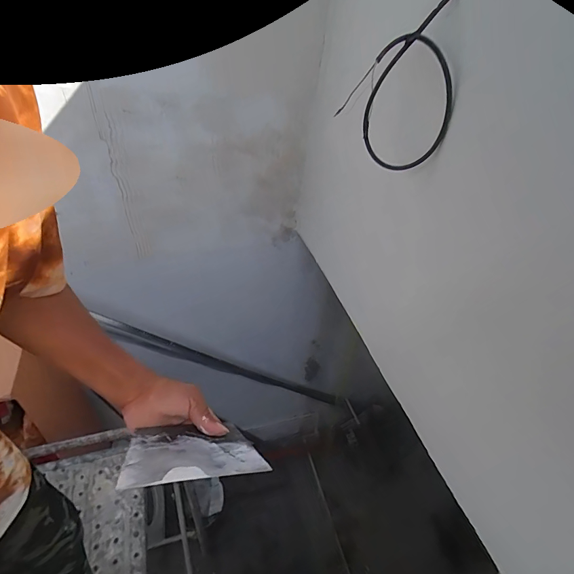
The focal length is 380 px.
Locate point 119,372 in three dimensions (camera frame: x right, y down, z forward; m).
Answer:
(-0.198, 0.100, 0.445)

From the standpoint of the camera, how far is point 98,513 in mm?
1148

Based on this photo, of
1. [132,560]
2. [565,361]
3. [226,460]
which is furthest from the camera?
[132,560]

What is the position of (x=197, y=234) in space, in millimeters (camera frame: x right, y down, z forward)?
(-430, -251, 1803)

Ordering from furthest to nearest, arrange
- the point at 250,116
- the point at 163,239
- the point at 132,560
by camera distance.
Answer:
the point at 163,239, the point at 250,116, the point at 132,560

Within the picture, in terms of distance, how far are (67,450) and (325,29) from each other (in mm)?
1600

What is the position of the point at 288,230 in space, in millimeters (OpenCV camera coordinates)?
(6, -262, 1759)

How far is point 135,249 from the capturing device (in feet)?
5.506

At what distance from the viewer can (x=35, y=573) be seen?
0.618m

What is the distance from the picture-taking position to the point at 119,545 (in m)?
1.097

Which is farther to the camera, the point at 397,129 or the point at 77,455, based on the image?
the point at 77,455

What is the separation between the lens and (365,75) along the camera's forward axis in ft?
2.712

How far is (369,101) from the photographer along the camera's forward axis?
2.665ft

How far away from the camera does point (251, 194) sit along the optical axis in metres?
1.589

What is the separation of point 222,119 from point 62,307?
108.9 centimetres

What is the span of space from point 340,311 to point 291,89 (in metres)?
1.325

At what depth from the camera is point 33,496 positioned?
57.8cm

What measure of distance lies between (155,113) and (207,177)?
27.9 centimetres

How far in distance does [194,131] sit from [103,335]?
3.649ft

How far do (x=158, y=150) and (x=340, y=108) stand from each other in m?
0.780

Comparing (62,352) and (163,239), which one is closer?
(62,352)

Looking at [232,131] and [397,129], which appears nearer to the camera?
[397,129]

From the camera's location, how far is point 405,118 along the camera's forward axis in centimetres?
75.4
